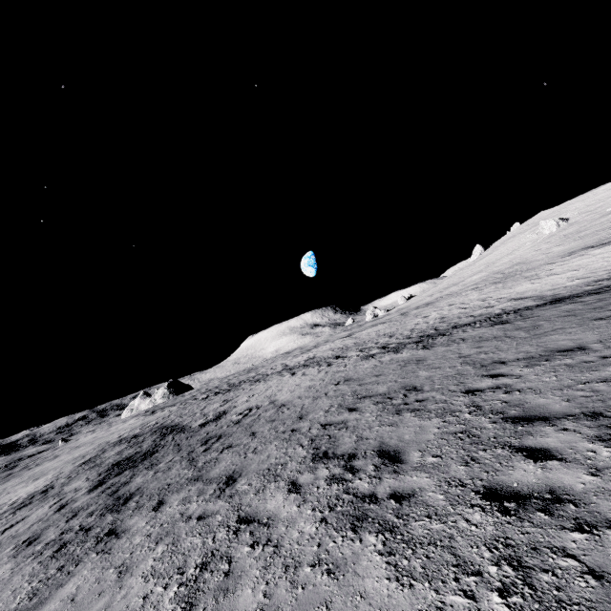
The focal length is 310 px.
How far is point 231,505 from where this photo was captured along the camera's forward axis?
6.20m

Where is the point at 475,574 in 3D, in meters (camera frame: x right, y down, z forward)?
(1.61, 2.54, 2.89)

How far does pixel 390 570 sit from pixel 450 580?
626mm

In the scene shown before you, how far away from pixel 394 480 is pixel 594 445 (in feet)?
8.92

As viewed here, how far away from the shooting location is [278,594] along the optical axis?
3523 mm

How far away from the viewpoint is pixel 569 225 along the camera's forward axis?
4522cm

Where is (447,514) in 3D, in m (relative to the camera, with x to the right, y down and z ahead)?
(1.76, 2.59, 3.79)

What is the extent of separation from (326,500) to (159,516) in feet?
14.5

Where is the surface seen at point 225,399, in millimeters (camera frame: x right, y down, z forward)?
(-7176, 8465, 27500)

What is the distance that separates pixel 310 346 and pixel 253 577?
7118 cm

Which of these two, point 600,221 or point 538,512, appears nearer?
point 538,512

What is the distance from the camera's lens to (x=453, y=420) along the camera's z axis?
6.30 m

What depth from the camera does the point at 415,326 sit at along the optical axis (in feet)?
92.2

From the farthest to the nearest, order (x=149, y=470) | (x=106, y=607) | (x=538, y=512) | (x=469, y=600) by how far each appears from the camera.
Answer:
(x=149, y=470), (x=106, y=607), (x=538, y=512), (x=469, y=600)

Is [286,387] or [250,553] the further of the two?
[286,387]

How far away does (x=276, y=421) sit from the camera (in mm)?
11977

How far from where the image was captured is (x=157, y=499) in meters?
8.16

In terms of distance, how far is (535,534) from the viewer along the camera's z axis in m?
3.08

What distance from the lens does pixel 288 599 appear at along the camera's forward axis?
11.2 ft

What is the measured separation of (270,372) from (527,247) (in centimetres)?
4498

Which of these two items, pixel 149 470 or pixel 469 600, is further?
pixel 149 470

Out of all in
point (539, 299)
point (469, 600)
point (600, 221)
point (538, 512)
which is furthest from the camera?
point (600, 221)

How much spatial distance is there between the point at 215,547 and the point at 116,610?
1403 millimetres
